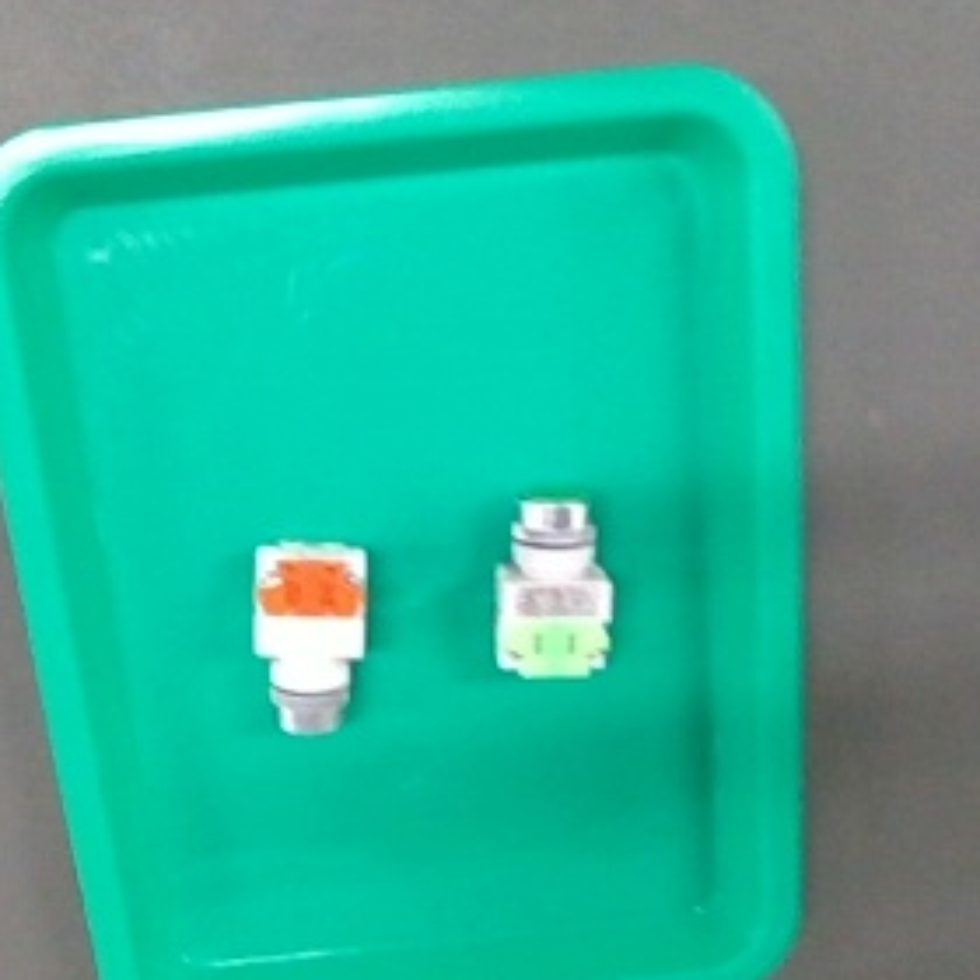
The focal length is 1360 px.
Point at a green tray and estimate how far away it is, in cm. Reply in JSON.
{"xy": [43, 512], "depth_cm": 44.8}
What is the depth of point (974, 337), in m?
0.473
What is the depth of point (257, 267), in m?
0.451
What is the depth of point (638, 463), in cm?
47.9
